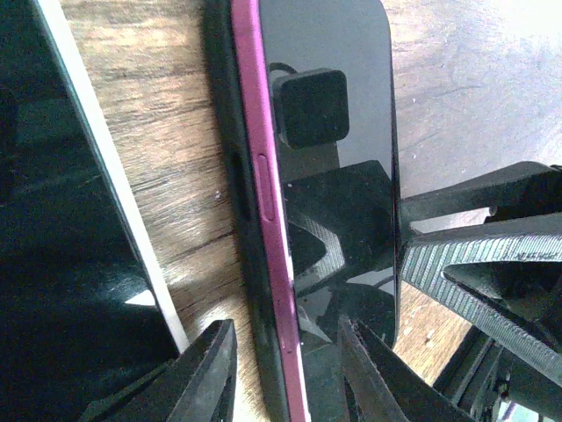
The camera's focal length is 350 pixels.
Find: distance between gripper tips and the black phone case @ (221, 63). 7 cm
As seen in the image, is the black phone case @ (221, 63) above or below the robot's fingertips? above
